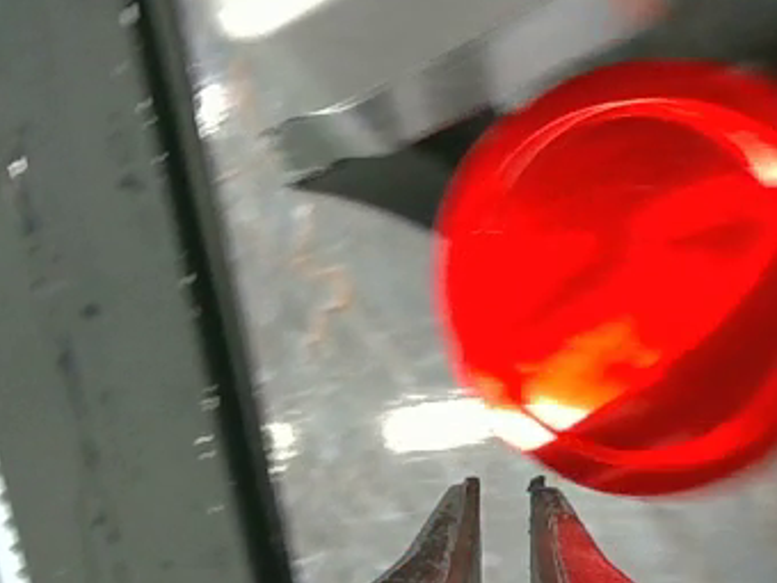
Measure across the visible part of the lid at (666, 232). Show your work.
Real size ≈ 6.2 cm
Edge pixels: (666, 60), (666, 494)
Apparent size = 494 − 60 = 434 px
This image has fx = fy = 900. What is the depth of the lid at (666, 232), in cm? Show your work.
Depth = focal length × real size ÷ apparent size = 900 × 6.2 ÷ 434 = 12.9 cm
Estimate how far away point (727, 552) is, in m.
0.264
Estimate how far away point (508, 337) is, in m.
0.135
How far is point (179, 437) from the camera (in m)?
0.328
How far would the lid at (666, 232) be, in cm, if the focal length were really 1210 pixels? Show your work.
Depth = focal length × real size ÷ apparent size = 1210 × 6.2 ÷ 434 = 17.3 cm
